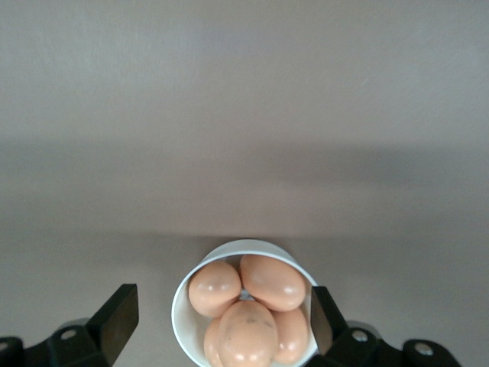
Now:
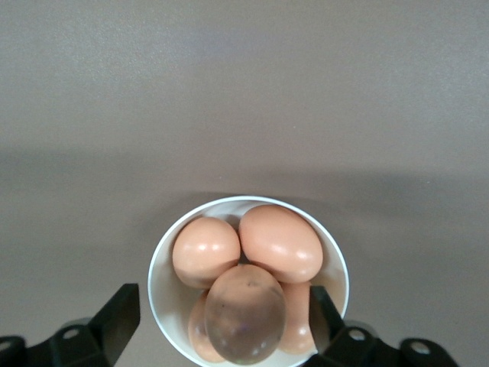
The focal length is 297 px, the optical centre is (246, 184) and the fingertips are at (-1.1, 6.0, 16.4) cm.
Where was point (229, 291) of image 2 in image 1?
[234, 327]
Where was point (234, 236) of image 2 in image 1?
[236, 276]
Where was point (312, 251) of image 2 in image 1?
[296, 288]
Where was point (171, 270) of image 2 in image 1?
[188, 303]
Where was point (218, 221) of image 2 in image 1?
[223, 266]
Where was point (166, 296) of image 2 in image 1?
[186, 322]
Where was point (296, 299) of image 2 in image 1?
[285, 323]
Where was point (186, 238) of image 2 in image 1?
[199, 280]
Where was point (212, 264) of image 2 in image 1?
[220, 300]
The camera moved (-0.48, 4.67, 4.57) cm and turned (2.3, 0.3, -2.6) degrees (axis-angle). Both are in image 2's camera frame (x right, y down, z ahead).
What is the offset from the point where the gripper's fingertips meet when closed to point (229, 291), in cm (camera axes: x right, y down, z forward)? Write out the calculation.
Same point in image 1: (234, 327)
Lens distortion: small
With the camera's turn undone = (234, 327) rotated by (-2.3, -0.3, 2.6) degrees = (225, 341)
Disparity in y = 341 - 291 = 50 px
Pixels from centre = 341 - 184 = 157 px
Depth = (focal length * move down - pixels from centre * move ahead) / disparity = (297 * 4.67 - 157 * 4.57) / 50 = (1386.99 - 717.49) / 50 = 669.5 / 50 = 13.4 cm
Right of the camera = (x - centre x) * depth / focal length = (229 - 246) * 13.4 / 297 = -0.8 cm
Down from the camera = (y - centre y) * depth / focal length = (291 - 184) * 13.4 / 297 = 4.8 cm
Offset = (right, down, depth) - fingertips = (-0.8, 4.8, 13.4) - (-1.1, 6.0, 16.4) = (0.3, -1.2, -3.0) cm
If I closed now, would that point be between the fingertips? maybe
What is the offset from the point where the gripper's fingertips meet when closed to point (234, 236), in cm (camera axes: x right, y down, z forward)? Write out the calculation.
Same point in image 1: (236, 276)
Lens distortion: small
With the camera's turn undone = (236, 276) rotated by (-2.3, -0.3, 2.6) degrees = (230, 289)
Disparity in y = 289 - 236 = 53 px
Pixels from centre = 289 - 184 = 105 px
Depth = (focal length * move down - pixels from centre * move ahead) / disparity = (297 * 4.67 - 105 * 4.57) / 53 = (1386.99 - 479.85) / 53 = 907.14 / 53 = 17.1 cm
Right of the camera = (x - centre x) * depth / focal length = (234 - 246) * 17.1 / 297 = -0.7 cm
Down from the camera = (y - centre y) * depth / focal length = (236 - 184) * 17.1 / 297 = 3.0 cm
Offset = (right, down, depth) - fingertips = (-0.7, 3.0, 17.1) - (-1.1, 6.0, 16.4) = (0.4, -3.0, 0.7) cm
If I closed now, would that point be between the fingertips? no
